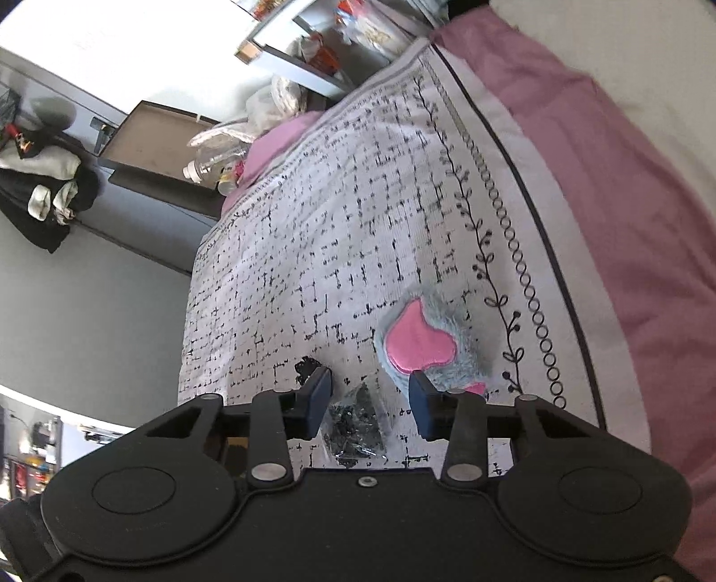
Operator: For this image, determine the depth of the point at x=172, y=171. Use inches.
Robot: Roughly 31.6in
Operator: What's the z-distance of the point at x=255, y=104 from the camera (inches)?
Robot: Roughly 30.5in
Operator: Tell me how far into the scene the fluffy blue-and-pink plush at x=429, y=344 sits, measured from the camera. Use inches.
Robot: Roughly 8.4in
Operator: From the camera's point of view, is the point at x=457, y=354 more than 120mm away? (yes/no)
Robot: Yes
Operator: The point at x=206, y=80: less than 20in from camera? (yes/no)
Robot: No
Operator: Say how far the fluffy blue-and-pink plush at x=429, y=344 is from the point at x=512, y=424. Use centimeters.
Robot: Roughly 13.3cm
